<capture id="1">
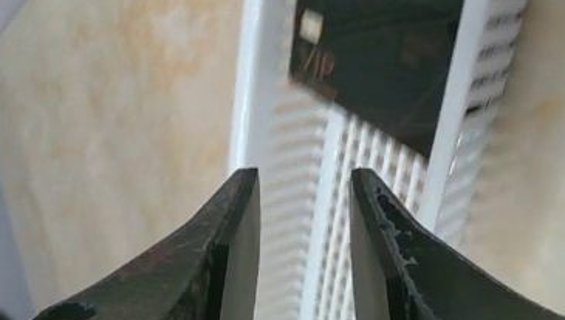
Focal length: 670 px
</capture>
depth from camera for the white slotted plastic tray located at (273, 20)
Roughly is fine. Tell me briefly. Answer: About 261 millimetres from the camera.
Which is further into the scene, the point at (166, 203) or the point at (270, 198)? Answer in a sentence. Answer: The point at (166, 203) is further.
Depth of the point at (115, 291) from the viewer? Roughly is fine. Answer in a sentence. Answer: The depth is 83 millimetres.
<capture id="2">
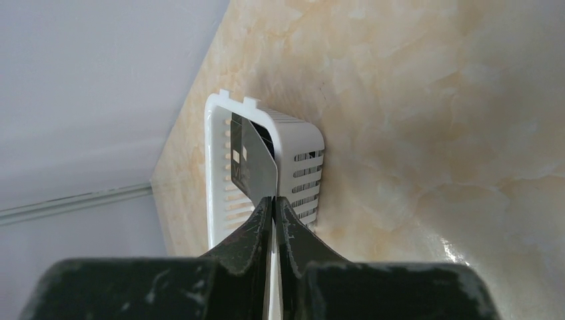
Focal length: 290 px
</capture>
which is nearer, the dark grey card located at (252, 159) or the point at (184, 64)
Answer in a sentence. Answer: The dark grey card located at (252, 159) is nearer the lens.
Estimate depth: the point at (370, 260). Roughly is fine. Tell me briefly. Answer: Maybe 160 millimetres.
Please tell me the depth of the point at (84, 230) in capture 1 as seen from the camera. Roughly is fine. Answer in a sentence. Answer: The point at (84, 230) in capture 1 sits about 586 millimetres away.
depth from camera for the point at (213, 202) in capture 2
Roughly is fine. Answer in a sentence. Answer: It's roughly 248 millimetres from the lens.
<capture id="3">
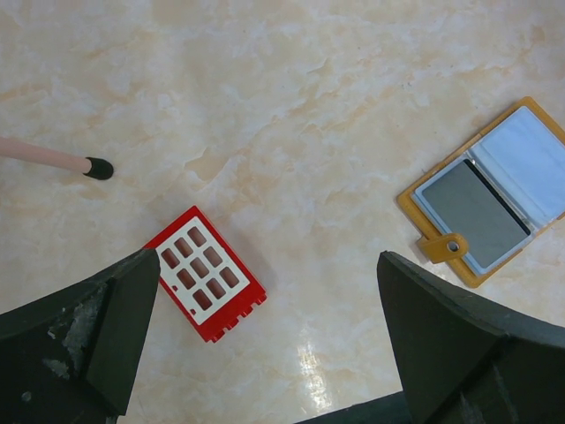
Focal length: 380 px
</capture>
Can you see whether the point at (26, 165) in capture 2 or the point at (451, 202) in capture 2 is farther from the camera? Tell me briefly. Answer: The point at (26, 165) in capture 2, I'd say.
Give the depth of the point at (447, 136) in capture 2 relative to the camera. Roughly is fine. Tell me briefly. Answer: Close to 115 millimetres.
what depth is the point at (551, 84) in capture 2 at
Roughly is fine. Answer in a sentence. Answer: I'd estimate 87 millimetres.
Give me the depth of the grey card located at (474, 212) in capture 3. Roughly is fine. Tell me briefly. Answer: Approximately 343 millimetres.
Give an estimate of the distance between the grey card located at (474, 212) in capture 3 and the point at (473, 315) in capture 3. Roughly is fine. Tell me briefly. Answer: 289 millimetres or so.
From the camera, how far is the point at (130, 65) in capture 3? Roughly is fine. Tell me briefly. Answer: About 378 millimetres.
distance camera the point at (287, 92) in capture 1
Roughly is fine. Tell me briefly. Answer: Close to 286 millimetres.
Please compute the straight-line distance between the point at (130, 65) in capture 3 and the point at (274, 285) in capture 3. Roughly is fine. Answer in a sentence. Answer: I'd say 262 millimetres.
